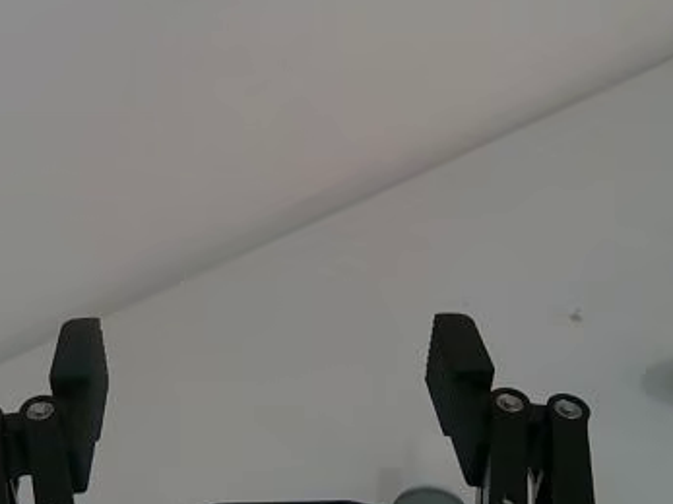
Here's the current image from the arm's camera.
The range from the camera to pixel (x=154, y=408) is 0.32 m.
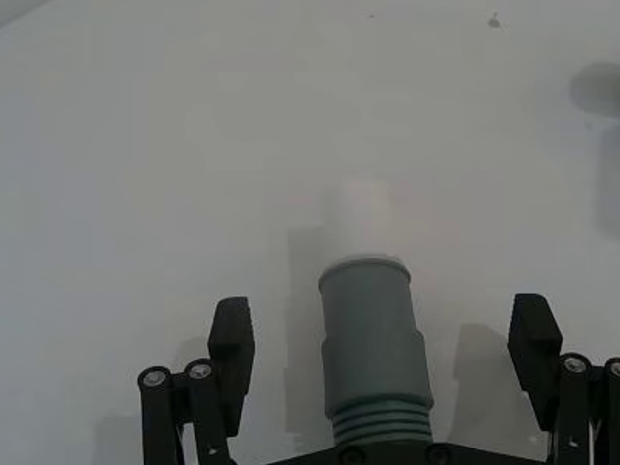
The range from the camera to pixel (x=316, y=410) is 0.16 m.
